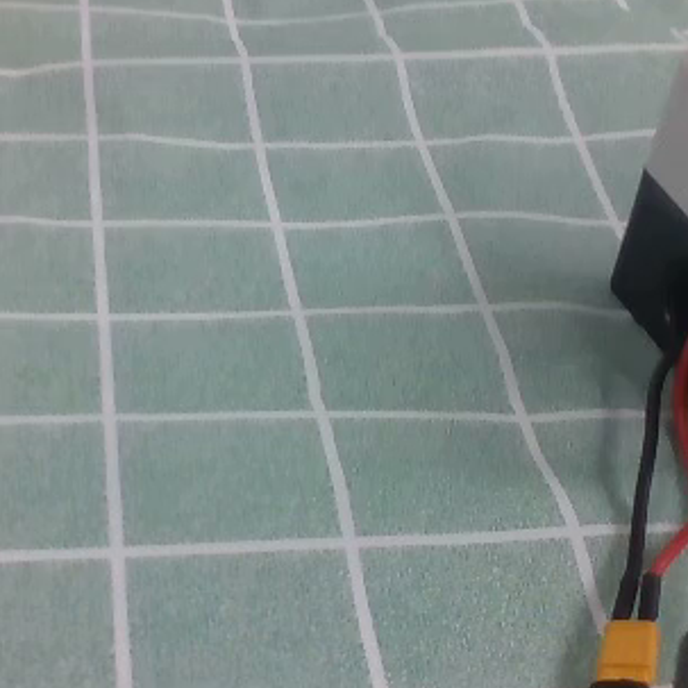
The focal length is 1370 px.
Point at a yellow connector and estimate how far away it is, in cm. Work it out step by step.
Location: (627, 655)
Endpoints: (599, 650), (656, 653)
Size in the image = √((656 − 599)² + (653 − 650)²) = 57 px
Real size ≈ 1.0 cm
Distance = focal length × real size / size in the image = 1370 × 1.0 / 57 = 24.0 cm
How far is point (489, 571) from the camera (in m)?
0.282
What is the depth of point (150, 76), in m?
0.420
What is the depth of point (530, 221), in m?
0.377
